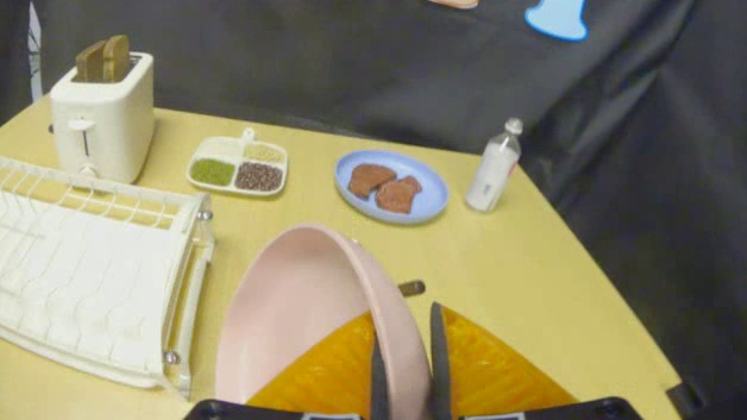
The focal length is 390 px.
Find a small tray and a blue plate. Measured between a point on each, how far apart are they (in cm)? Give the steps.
Small tray: pixel (237, 152), depth ≈ 64.0 cm
Blue plate: pixel (433, 196), depth ≈ 67.7 cm
Offset across the image ≈ 35.9 cm
Depth offset = 67.7 − 64.0 = 3.7 cm
Total distance = √(offset across the image² + depth offset²) = √(35.9² + 3.7²) = 36.1 cm
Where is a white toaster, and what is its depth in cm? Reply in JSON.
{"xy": [100, 111], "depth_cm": 38.6}
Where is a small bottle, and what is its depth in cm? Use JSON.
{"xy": [501, 152], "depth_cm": 65.5}
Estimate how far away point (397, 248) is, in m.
0.562
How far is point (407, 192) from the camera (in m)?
0.671
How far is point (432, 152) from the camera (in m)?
0.880
